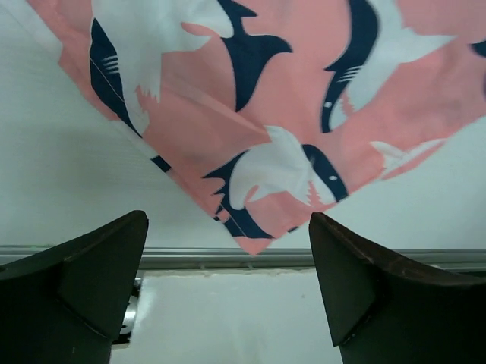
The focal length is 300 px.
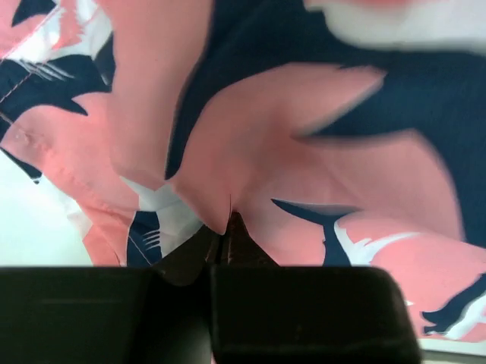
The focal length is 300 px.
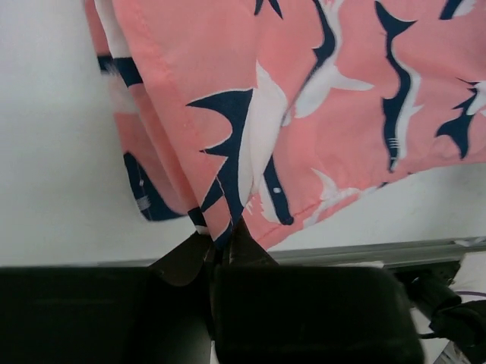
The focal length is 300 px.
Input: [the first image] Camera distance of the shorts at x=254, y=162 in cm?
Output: 22.1 cm.
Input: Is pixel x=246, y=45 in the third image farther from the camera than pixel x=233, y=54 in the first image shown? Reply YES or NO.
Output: YES.
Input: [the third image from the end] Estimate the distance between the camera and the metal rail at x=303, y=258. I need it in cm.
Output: 32.1 cm.
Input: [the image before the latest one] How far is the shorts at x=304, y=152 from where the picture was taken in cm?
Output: 12.0 cm.
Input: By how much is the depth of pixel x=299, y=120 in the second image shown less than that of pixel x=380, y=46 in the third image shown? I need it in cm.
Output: 18.4 cm.
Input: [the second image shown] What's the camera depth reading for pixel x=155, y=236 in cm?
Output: 15.7 cm.
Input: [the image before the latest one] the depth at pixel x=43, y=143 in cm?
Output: 12.8 cm.
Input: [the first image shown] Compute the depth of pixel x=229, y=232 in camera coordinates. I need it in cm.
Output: 26.4 cm.
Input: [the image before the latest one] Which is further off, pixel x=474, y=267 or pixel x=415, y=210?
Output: Pixel x=474, y=267.
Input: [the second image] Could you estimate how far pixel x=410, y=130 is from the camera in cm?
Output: 11.0 cm.
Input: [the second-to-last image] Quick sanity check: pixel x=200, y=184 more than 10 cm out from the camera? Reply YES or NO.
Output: YES.
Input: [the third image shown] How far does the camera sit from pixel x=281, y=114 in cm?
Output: 26.0 cm.
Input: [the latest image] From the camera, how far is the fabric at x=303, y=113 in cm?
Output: 28.3 cm.
